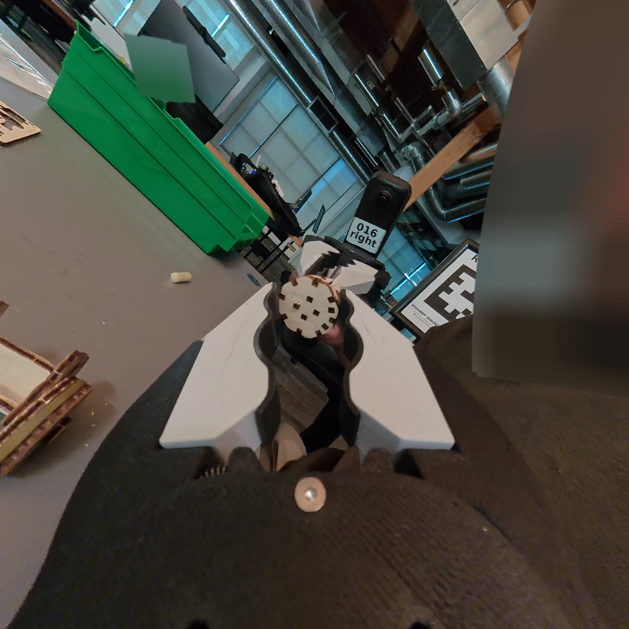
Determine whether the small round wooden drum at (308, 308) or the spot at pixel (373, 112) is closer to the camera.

the small round wooden drum at (308, 308)

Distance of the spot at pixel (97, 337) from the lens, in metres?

approximately 0.159m

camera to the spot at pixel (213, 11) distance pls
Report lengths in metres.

approximately 4.942m

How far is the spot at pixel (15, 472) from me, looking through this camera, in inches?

approximately 3.7in

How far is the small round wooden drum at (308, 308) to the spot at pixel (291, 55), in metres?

approximately 6.719m

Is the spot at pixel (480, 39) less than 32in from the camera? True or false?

false

